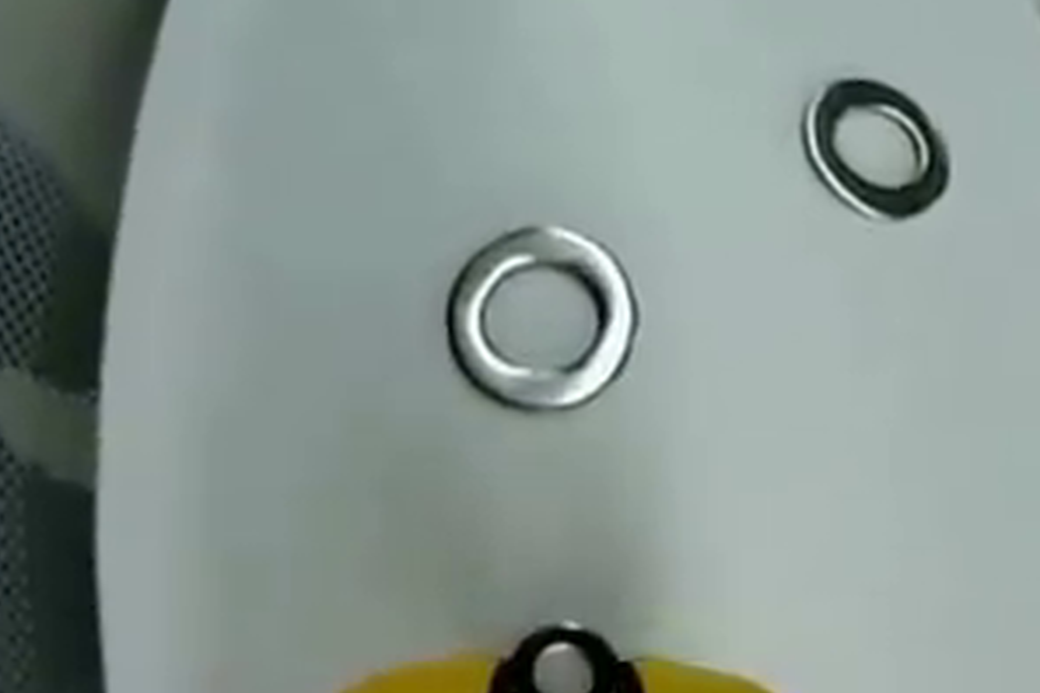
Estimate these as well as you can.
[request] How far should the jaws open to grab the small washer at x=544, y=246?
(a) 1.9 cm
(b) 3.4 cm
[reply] b
